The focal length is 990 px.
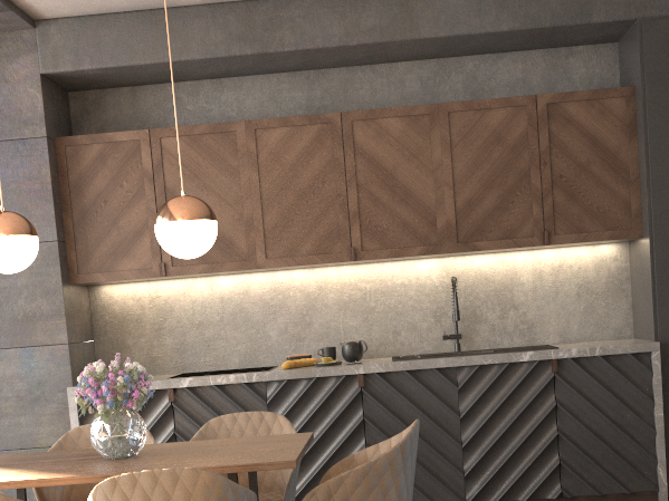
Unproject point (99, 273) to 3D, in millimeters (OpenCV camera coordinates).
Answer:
(-1397, 144, 5950)

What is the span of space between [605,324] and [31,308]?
3.47 m

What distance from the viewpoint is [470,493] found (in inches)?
218

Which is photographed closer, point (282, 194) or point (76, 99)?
point (282, 194)

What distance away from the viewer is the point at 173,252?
3.77 metres

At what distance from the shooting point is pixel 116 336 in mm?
6279

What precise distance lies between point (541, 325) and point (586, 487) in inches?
43.3

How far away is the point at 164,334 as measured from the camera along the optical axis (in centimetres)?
626

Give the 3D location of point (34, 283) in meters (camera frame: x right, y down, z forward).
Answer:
(-1.75, 0.20, 5.83)

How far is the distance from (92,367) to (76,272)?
2.28m

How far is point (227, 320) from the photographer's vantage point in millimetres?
6245

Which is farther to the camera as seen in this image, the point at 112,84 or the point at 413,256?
the point at 112,84

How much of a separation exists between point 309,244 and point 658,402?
220 centimetres

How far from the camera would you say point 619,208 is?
580 centimetres

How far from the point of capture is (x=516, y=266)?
6158mm

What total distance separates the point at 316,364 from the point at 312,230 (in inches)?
31.1

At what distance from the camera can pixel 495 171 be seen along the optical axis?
5853 mm

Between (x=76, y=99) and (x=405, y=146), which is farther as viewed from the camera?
(x=76, y=99)

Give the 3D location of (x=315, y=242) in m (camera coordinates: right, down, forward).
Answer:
(-0.11, -0.04, 5.89)

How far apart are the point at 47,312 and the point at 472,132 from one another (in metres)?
2.70

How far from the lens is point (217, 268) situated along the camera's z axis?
591cm
